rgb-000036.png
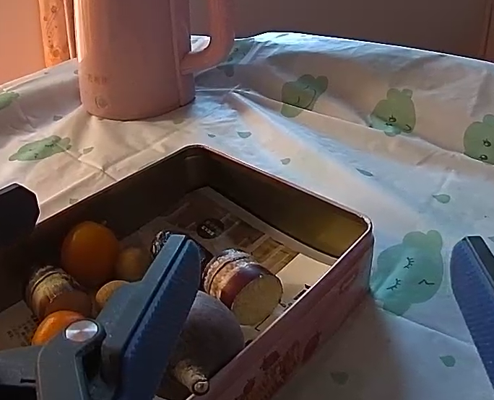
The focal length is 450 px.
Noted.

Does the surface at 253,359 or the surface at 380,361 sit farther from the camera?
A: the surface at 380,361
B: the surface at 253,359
A
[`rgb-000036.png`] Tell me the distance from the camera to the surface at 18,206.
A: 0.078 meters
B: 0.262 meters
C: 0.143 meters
C
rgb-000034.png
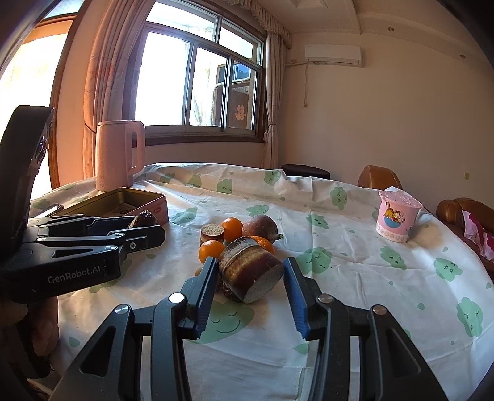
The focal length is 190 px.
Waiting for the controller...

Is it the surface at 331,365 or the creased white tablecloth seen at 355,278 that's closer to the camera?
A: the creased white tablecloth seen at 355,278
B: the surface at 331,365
B
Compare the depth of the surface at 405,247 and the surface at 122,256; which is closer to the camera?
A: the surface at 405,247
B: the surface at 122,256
B
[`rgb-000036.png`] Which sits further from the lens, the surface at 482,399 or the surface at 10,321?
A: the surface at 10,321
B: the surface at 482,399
A
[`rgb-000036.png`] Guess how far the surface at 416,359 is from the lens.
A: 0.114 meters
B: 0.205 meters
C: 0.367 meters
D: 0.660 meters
B
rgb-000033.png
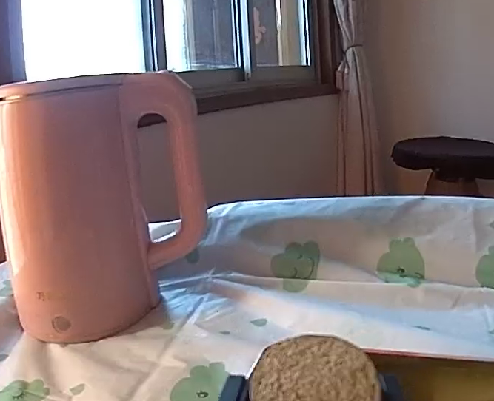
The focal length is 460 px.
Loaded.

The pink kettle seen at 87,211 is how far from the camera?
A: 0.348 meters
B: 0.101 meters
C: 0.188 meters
A
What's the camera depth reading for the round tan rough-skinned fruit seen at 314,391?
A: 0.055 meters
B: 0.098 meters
B
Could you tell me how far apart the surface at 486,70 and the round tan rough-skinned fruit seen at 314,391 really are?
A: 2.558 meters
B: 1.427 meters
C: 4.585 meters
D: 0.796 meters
A
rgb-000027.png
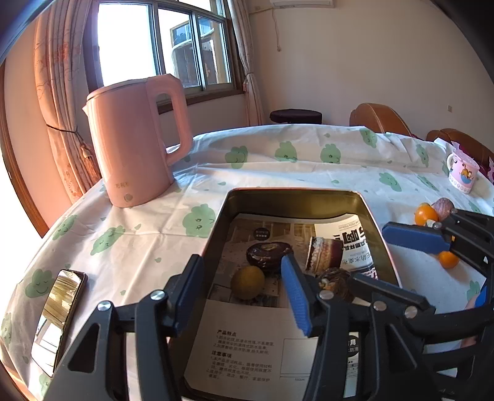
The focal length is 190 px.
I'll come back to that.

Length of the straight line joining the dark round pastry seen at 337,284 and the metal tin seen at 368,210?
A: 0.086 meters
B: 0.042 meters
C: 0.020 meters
A
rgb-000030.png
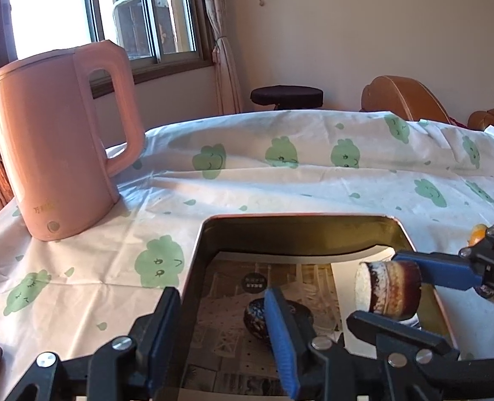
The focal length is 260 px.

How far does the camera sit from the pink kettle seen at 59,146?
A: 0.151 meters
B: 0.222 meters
B
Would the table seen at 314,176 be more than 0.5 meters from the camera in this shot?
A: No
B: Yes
A
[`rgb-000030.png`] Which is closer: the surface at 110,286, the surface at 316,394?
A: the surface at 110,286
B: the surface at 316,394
B
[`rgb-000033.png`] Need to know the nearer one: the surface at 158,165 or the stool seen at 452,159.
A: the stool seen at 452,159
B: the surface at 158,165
B
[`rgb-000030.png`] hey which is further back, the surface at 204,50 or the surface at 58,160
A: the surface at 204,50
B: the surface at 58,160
A
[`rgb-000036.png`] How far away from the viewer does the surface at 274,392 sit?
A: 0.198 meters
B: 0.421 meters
A
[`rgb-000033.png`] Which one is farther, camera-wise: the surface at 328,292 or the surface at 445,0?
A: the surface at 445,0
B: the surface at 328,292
A
